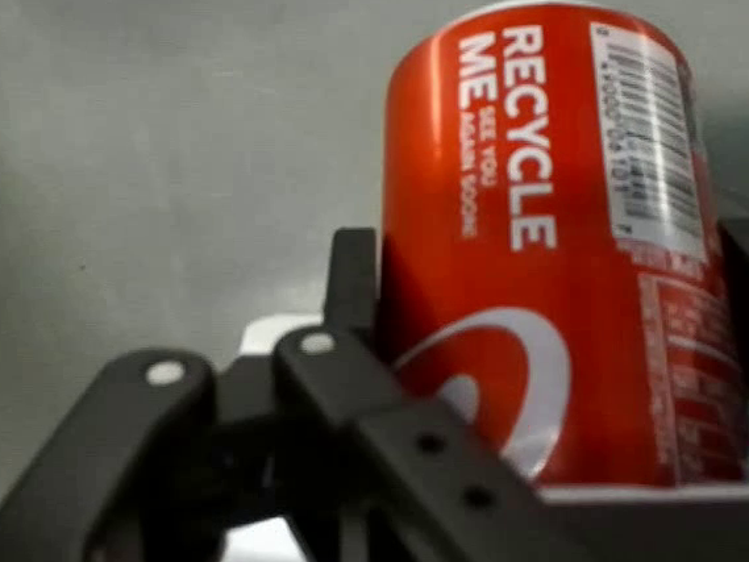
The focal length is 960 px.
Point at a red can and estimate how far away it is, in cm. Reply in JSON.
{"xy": [554, 292], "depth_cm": 13.2}
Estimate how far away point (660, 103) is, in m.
0.153
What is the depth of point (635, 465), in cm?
12.0
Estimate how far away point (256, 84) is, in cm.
24.7
